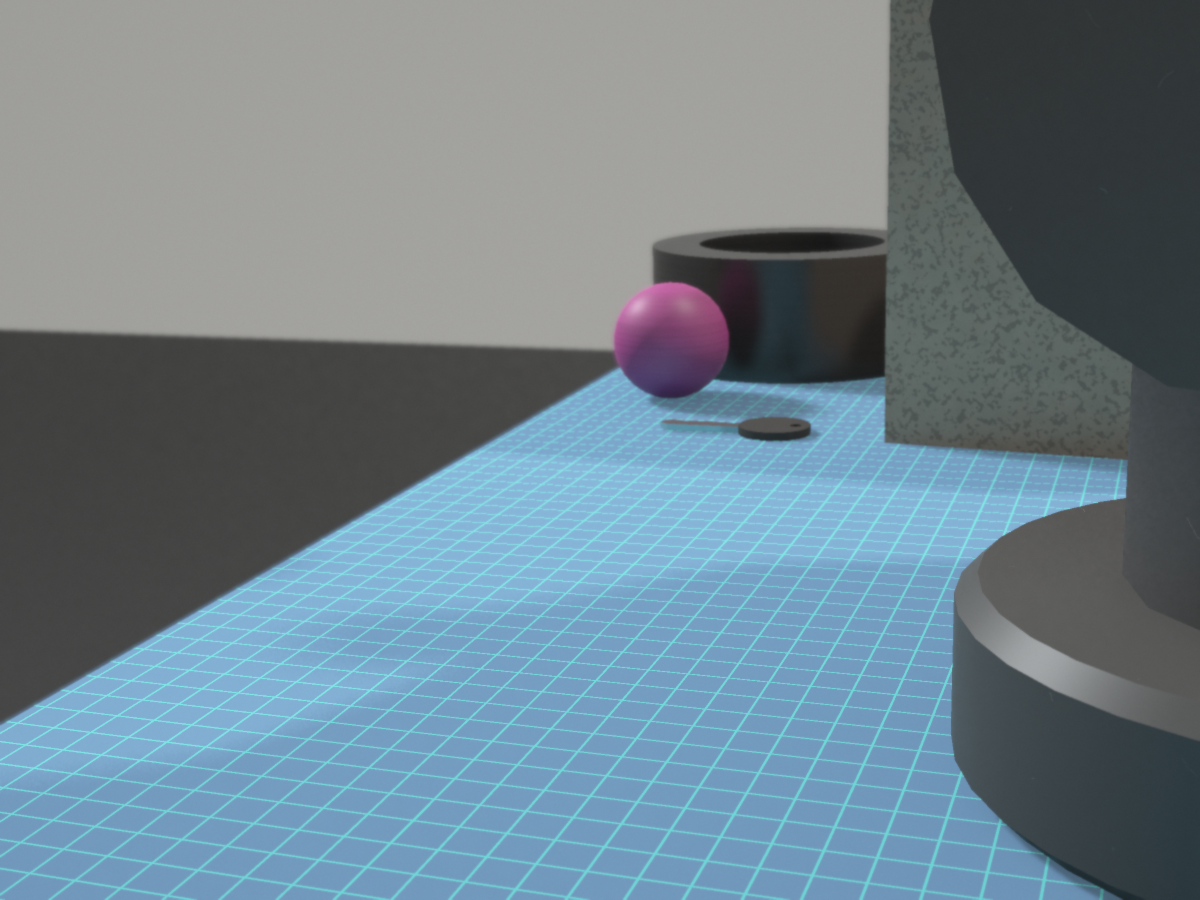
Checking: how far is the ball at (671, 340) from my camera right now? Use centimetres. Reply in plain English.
The estimated depth of the ball at (671, 340) from the camera is 59.5 cm.
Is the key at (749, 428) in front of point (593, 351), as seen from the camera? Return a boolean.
True
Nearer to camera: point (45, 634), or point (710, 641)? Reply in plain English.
When point (45, 634) and point (710, 641) are compared by distance to the camera, the closer is point (710, 641).
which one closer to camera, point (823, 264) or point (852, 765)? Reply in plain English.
Measured from the camera, the closer of point (823, 264) and point (852, 765) is point (852, 765).
